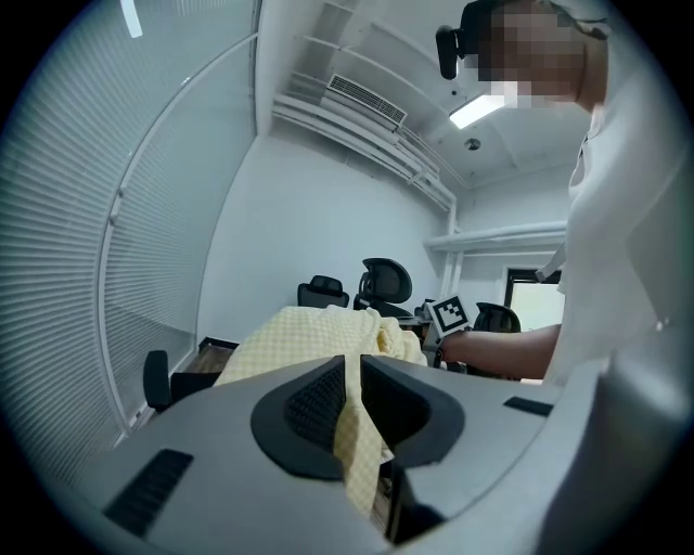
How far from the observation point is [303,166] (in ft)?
5.727

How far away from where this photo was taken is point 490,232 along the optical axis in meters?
1.586

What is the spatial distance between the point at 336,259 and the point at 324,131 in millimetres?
1567

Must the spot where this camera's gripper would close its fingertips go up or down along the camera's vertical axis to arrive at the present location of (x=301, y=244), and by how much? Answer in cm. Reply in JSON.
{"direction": "up", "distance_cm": 41.6}

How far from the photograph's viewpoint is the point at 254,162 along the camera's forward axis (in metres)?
1.492

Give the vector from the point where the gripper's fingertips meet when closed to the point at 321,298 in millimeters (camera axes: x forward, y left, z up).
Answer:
(1444, 266, -156)

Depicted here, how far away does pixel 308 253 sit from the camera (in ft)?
5.907

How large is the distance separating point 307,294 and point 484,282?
238.0cm

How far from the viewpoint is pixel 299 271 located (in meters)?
1.764

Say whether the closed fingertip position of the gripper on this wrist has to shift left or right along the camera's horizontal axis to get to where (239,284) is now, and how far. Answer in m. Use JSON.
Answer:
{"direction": "left", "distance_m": 1.120}

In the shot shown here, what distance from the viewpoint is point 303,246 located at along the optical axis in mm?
1774

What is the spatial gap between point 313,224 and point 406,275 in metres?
1.495

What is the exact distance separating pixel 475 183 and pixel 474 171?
0.207 metres

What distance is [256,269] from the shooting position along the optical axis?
1567 millimetres

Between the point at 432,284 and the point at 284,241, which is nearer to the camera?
the point at 284,241

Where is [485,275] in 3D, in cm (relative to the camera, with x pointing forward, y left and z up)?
(197.4, -198.2, 1.5)

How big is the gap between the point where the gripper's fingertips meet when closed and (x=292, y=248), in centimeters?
176.6

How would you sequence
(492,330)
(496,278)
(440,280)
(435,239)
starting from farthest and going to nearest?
(440,280) → (435,239) → (496,278) → (492,330)

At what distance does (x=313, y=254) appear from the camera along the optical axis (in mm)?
1827

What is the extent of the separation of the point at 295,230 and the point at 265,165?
872 millimetres

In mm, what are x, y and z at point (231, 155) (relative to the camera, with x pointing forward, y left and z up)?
(1032, 997, 1040)

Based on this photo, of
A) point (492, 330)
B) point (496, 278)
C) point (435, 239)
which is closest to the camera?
point (492, 330)

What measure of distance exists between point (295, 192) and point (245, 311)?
1.431 m

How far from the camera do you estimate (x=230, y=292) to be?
57.27 inches

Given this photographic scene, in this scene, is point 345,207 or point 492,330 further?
point 345,207

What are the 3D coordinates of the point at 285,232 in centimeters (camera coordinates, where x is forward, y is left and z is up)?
(168.9, 68.1, 48.5)

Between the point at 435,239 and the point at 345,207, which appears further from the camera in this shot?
the point at 435,239
